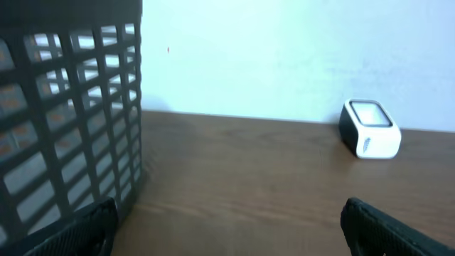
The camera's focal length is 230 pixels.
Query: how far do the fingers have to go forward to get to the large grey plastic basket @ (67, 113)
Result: 0.083 meters
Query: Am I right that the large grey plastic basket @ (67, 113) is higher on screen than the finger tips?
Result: yes
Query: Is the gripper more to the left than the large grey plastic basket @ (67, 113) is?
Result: no
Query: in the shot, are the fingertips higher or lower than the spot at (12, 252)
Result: higher
